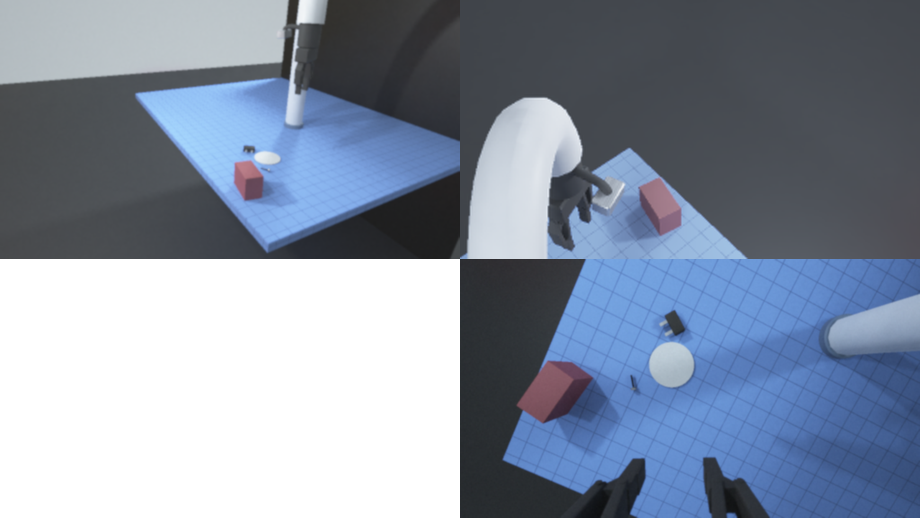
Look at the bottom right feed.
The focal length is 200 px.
Quick one: pixel (836, 402) or pixel (529, 328), which is farther out from the camera?
Answer: pixel (529, 328)
Find the depth of the charger at (673, 324). Use millimetres. Number only.
Answer: 392
How far is the coaster at (671, 364) located from the charger at (673, 324) (millimetres)? Number only.
Answer: 81
